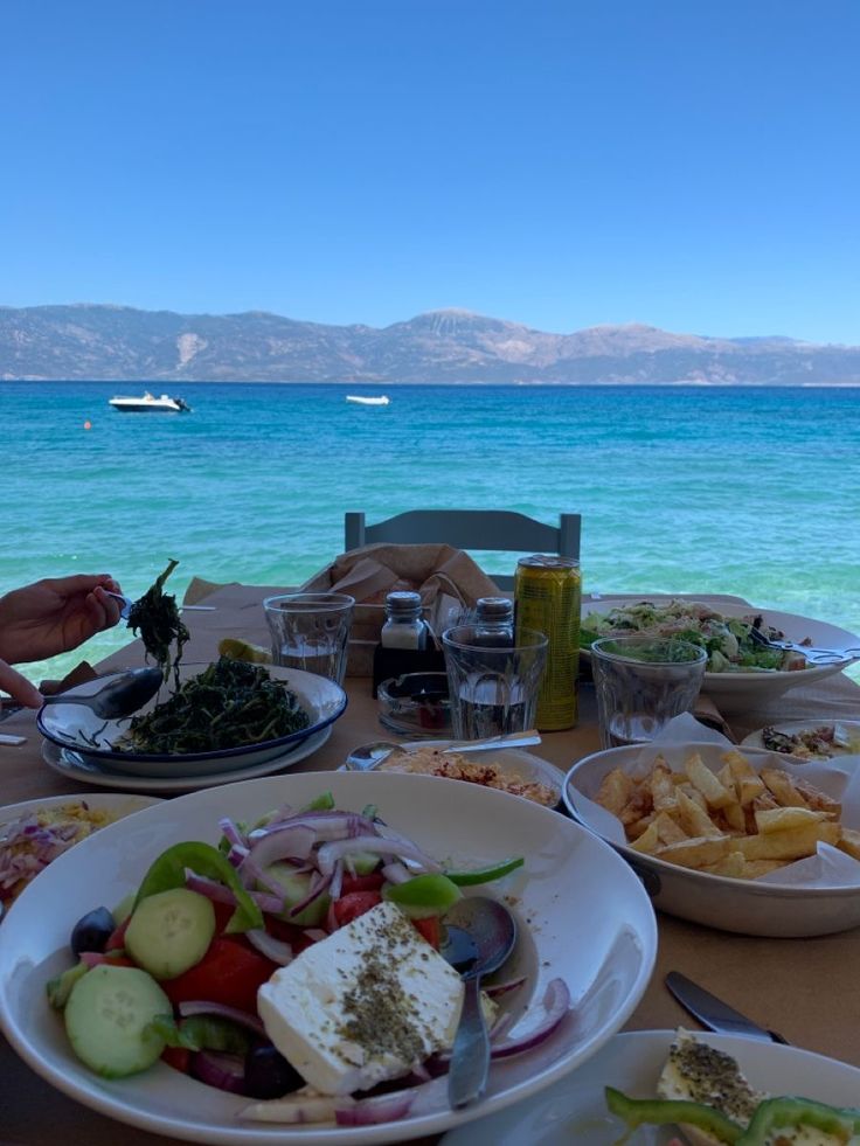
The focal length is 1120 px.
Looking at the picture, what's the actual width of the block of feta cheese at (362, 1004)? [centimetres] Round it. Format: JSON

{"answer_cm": 8}

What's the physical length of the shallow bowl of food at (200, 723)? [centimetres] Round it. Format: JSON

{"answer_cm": 24}

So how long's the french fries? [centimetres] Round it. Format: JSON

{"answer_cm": 16}

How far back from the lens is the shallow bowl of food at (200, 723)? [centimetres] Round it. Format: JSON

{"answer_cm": 88}

